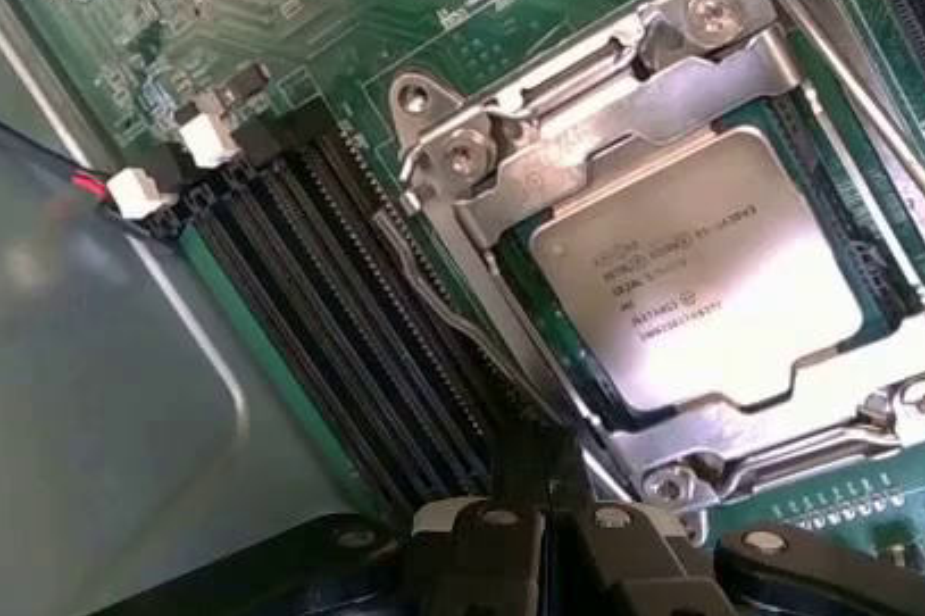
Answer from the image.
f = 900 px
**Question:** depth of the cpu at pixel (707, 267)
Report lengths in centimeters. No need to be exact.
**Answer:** About 14 centimeters.

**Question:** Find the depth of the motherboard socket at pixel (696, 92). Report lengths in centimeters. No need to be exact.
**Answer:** 13 centimeters.

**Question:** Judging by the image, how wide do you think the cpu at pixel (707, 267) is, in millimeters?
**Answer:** It measures about 43 millimeters.

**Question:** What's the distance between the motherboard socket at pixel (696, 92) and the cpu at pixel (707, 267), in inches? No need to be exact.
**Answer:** Somewhere around 1 inch.

